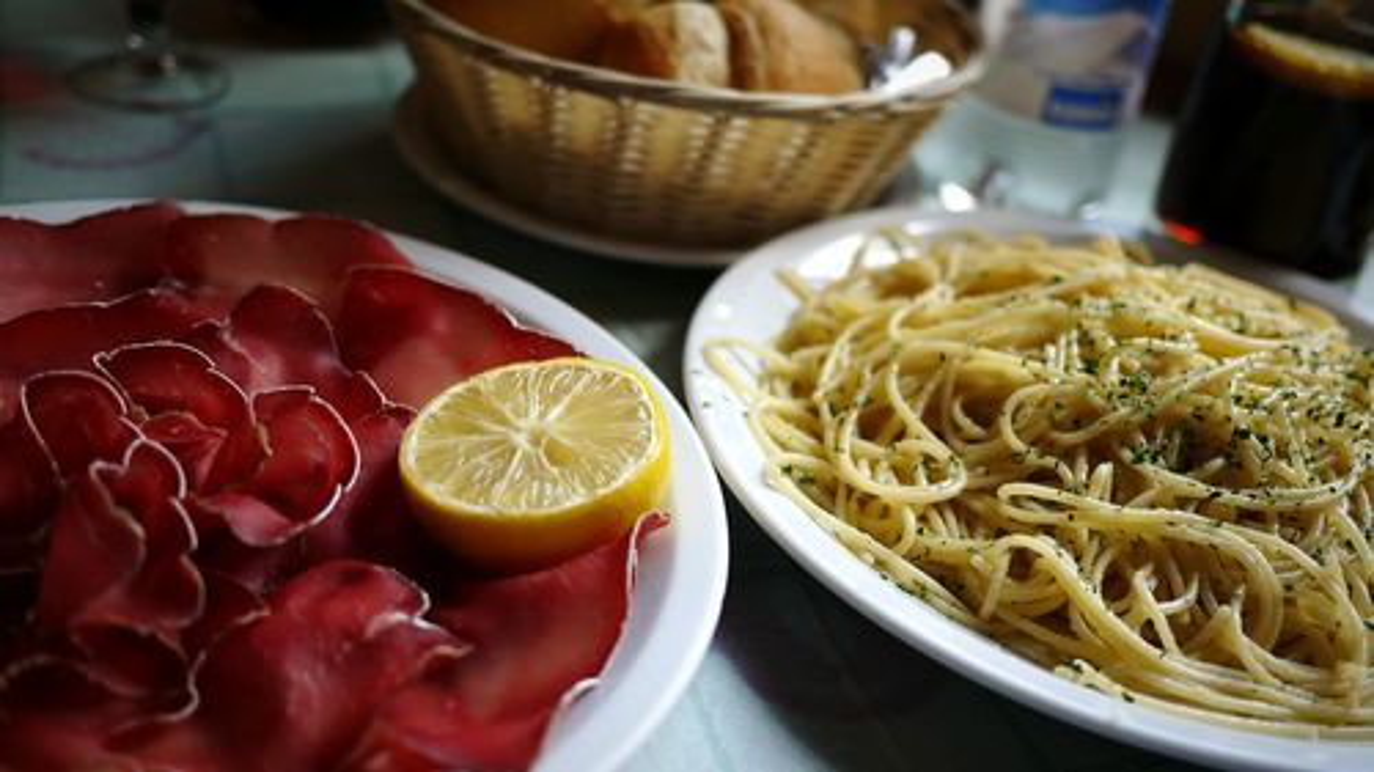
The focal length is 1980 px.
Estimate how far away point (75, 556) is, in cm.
43.0
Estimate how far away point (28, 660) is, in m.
0.423
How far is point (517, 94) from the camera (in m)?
0.627
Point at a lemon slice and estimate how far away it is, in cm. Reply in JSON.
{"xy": [537, 462], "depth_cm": 48.7}
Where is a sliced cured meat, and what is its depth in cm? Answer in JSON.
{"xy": [273, 254], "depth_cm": 55.7}
